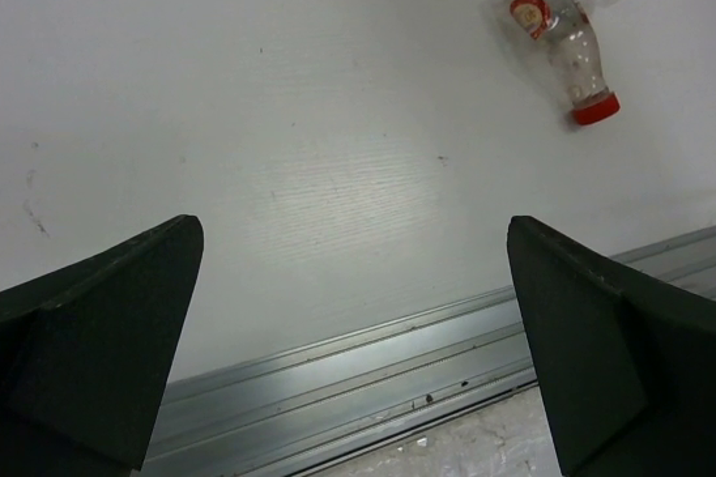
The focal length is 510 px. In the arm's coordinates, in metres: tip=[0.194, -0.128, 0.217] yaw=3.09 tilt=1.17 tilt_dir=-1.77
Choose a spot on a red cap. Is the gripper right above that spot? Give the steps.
Red cap: at (592, 114)
Spot straight below the gripper: (263, 273)
Gap right in the picture ≈ 0.280 m
Gap up in the picture ≈ 0.143 m
Picture right, in the arm's axes = (cos(yaw), sin(yaw)) = (cos(3.09), sin(3.09)) = (-0.999, 0.052)
Picture up, in the arm's axes = (-sin(yaw), cos(yaw)) = (-0.052, -0.999)
Move = gap right × picture right + gap up × picture up = 0.280 × (-0.999, 0.052) + 0.143 × (-0.052, -0.999) = (-0.287, -0.128) m
Goal = tip + move = (0.194, -0.128) + (-0.287, -0.128) = (-0.093, -0.256) m
Length of the move = √((-0.287)² + (-0.128)²) = 0.314 m
Lined up (within 0.02 m)? 0.314 ≥ 0.02, so no
